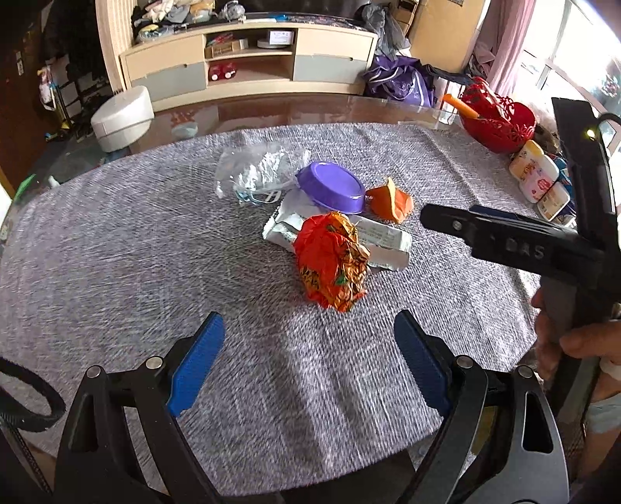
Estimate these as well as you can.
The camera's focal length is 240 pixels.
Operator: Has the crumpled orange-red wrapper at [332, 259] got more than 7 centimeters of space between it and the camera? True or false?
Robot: True
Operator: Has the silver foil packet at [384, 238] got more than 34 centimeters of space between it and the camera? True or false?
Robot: False
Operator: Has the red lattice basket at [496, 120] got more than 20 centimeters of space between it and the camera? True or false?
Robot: True
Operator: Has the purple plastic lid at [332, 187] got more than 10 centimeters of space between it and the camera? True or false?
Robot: True
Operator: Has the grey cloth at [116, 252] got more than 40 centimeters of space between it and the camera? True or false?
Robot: False
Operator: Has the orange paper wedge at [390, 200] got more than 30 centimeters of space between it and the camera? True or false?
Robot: False
